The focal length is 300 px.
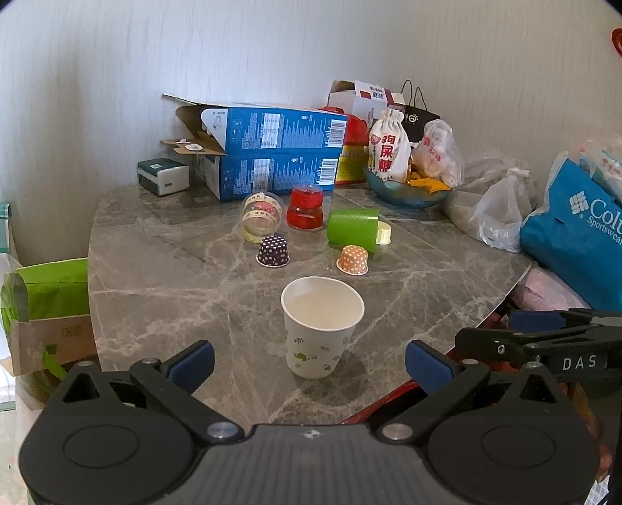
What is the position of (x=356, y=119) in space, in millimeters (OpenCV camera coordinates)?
(127, -374, 766)

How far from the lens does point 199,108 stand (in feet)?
2.197

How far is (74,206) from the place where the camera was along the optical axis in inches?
23.54

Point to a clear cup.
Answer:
(260, 216)

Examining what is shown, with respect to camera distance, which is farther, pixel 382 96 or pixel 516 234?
pixel 382 96

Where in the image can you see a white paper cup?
(319, 327)

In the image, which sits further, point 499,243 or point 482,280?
point 499,243

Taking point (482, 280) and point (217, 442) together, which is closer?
point (217, 442)

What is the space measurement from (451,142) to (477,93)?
451 millimetres

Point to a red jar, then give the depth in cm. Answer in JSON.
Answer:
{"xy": [305, 208], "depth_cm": 52.2}

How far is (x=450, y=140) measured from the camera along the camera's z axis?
630mm

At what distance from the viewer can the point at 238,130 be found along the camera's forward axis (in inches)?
21.52

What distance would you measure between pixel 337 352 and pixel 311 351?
0.025 metres

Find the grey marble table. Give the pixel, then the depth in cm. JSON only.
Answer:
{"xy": [170, 272], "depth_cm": 38.4}

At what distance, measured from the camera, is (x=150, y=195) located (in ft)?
2.053

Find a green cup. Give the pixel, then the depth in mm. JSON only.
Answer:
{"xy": [353, 230], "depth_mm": 469}

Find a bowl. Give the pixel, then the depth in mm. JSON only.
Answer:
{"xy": [409, 192], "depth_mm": 666}

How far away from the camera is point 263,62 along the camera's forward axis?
73.3 cm

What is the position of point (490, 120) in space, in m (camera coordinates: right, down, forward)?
(0.625, -0.480, 0.829)

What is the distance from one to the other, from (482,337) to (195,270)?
0.361m

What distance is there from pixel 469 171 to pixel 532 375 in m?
0.778

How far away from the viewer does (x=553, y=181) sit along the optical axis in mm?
558

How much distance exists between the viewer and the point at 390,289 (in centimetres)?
41.3
